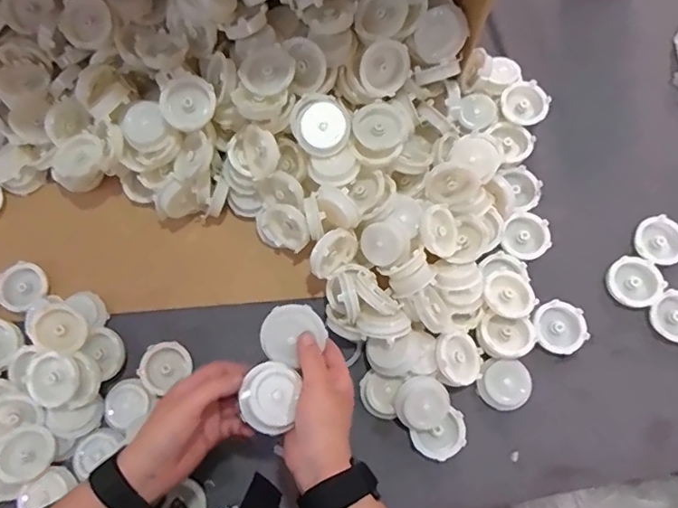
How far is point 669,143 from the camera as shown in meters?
0.701

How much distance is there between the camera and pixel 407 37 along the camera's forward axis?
583mm

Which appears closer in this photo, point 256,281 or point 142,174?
point 142,174

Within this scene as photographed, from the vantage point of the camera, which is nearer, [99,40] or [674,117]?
[99,40]

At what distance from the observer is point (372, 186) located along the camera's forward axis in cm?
58.9

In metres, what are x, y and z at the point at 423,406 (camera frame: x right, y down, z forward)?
(0.089, 0.162, 0.550)

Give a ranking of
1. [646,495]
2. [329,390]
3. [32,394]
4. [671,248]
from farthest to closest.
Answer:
[646,495], [671,248], [32,394], [329,390]

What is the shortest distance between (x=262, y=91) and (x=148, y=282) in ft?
0.987

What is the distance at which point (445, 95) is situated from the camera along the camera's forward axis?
24.09 inches

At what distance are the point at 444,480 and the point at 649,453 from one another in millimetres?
231

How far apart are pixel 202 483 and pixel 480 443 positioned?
1.014ft

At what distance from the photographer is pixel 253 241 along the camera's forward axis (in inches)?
26.26

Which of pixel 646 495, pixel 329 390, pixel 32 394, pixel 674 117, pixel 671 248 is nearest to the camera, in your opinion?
pixel 329 390

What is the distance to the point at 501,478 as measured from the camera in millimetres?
574

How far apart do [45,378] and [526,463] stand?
1.753 feet

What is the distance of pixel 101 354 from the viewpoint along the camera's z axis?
57.3 cm

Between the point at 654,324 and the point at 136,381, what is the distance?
60.2 cm

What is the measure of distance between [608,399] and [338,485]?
369 mm

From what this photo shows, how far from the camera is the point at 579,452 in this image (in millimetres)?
583

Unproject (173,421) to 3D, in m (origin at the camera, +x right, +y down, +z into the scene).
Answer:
(-0.129, 0.130, 0.393)

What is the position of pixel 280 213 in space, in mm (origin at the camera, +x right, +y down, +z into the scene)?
(-68, -46, 585)

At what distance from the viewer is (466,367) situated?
57.9cm

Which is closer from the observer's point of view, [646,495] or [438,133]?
[438,133]
